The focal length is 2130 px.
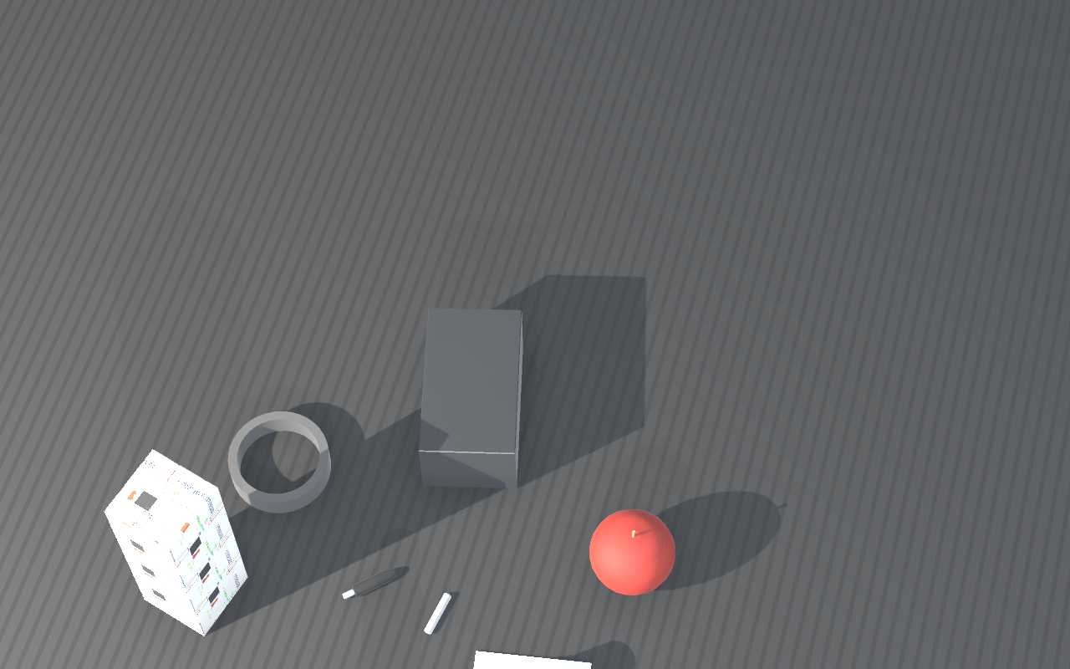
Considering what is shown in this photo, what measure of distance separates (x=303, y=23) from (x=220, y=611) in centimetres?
65.7

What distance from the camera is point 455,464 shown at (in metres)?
1.920

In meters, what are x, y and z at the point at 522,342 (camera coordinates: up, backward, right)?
(-0.007, -2.000, -0.012)

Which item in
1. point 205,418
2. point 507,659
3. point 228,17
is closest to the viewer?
point 507,659

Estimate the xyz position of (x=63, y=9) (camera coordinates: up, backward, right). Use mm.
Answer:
(341, -2234, -495)

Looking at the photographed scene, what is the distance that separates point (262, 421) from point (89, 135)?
39.3 centimetres

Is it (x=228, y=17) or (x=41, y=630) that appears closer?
(x=41, y=630)

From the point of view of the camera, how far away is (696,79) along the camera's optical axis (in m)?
2.182

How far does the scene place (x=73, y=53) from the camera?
2.206 metres

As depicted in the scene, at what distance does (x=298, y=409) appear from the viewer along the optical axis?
2.003 m

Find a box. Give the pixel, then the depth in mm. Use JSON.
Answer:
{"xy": [471, 398], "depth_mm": 1923}

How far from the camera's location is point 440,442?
190.2 centimetres

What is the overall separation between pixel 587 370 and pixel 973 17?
58.0cm

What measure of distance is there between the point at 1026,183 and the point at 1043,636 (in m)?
0.479

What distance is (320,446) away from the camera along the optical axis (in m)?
1.958

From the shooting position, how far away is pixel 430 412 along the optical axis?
1.917 metres

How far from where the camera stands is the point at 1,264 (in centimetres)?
208.4

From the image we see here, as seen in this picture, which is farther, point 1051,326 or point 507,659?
point 1051,326
